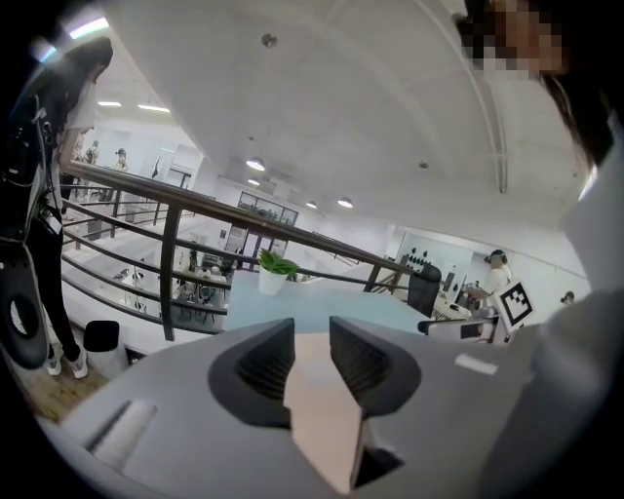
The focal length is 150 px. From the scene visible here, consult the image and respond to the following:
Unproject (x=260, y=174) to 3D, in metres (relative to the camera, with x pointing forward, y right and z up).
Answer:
(5.303, -2.157, 2.940)

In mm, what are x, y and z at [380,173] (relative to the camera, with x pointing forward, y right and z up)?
(3580, 1798, 2049)

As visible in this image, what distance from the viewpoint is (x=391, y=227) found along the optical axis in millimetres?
4822

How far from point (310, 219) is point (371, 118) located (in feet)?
17.13

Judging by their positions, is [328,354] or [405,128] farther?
[405,128]

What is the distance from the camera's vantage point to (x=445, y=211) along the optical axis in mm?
2767

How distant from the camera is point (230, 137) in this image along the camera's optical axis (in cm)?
336.6

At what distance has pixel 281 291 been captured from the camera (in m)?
0.56

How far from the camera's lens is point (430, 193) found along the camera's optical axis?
308.5 centimetres

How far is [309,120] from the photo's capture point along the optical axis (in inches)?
102.40

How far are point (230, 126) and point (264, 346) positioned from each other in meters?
4.83

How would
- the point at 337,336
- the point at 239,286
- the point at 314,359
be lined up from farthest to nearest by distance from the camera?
the point at 239,286 > the point at 314,359 > the point at 337,336

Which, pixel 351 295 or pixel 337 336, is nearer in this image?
pixel 337 336

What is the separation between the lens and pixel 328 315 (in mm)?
523

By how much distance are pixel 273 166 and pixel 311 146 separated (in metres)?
1.83

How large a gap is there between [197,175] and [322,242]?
16.250ft

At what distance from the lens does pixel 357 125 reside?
2.42m
